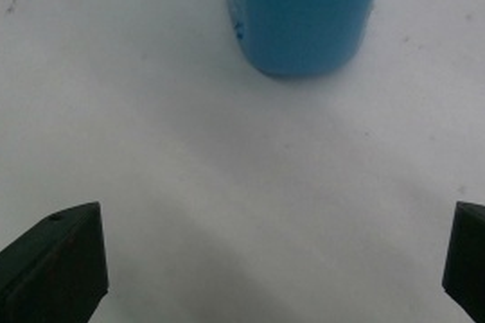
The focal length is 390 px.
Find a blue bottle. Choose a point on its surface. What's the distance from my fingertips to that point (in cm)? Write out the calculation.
Where the fingertips would meet: pixel (271, 219), depth ≈ 11.2 cm
Blue bottle: pixel (300, 20), depth ≈ 10.6 cm
Forward = object depth − fingertip depth = 10.6 − 11.2 = -0.6 cm
Right of the fingertips ≈ 0.8 cm
Down from the fingertips ≈ -5.5 cm
Distance = √(forward² + right² + down²) = √((-0.6)² + 0.8² + (-5.5)²) = 5.6 cm
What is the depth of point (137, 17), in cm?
15.4
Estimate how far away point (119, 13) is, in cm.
15.5
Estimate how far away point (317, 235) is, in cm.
12.8
